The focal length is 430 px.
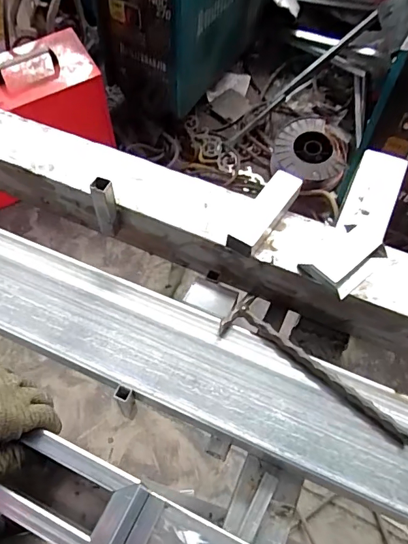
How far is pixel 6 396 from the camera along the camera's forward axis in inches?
14.18

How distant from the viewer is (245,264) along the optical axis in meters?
0.631

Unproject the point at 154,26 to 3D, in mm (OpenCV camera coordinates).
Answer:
(-167, -780, 1502)

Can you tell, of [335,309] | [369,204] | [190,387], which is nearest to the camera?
[190,387]

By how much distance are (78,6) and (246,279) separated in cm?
150.9

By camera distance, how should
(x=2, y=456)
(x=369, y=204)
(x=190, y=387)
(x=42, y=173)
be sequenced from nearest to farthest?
(x=2, y=456) → (x=190, y=387) → (x=42, y=173) → (x=369, y=204)

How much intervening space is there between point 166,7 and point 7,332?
122.8 cm

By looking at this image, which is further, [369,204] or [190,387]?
[369,204]

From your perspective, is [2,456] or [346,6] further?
[346,6]

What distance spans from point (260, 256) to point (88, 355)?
0.277 meters

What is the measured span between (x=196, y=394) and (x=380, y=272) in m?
0.296

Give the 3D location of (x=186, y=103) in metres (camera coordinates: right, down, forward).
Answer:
(-0.073, -0.624, 1.724)

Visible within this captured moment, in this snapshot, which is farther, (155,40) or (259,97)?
(259,97)

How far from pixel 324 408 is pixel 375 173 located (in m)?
0.448

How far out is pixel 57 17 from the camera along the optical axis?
168.3 centimetres

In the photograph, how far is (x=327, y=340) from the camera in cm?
65.1

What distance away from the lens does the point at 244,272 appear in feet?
2.119

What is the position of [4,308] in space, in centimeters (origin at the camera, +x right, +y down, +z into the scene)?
(-29.6, 5.4, 60.9)

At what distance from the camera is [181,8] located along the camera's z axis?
143.1 centimetres

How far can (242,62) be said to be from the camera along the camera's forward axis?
195.9 cm

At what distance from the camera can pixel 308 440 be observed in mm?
523

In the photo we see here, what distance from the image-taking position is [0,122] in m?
0.727

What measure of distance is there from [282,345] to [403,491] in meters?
0.224
